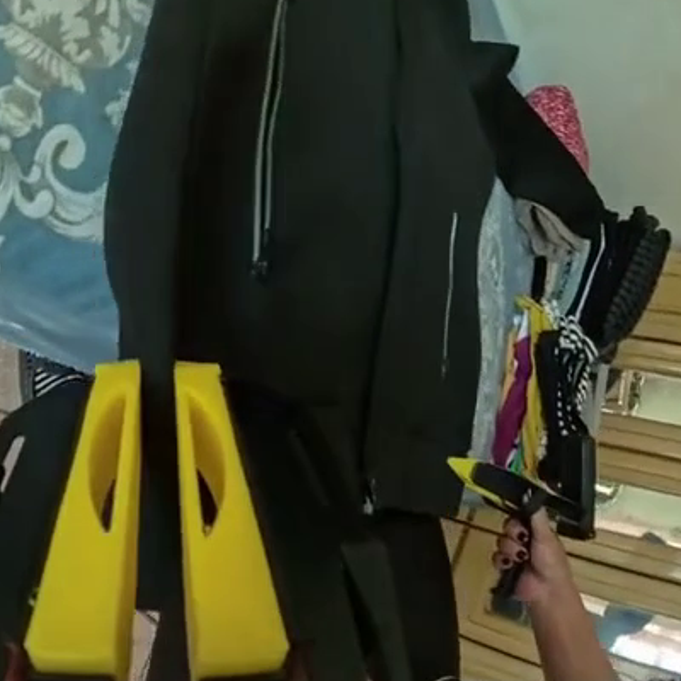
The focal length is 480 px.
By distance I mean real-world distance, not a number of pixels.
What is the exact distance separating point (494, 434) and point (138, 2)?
106.4 cm

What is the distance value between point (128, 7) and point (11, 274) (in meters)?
0.16

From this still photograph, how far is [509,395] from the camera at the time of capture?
1.12 meters

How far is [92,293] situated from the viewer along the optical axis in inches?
9.51

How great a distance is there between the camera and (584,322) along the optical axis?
1.48 meters

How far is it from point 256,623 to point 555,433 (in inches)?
42.86

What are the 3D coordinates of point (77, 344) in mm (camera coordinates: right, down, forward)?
(-180, 1, 297)

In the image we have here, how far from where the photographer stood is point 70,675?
0.05 m

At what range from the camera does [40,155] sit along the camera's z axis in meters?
0.17

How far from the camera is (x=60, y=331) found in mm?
274

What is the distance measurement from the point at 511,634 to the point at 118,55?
7.296ft

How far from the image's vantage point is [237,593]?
66 millimetres

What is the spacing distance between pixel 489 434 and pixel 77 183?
3.286ft

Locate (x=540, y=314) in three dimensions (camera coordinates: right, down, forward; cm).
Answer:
(48.3, -6.7, 114.4)

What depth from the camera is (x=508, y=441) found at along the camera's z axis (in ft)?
3.60

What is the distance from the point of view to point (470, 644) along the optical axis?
181.2 cm

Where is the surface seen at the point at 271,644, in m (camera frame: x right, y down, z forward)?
(-0.007, 0.044, 0.061)
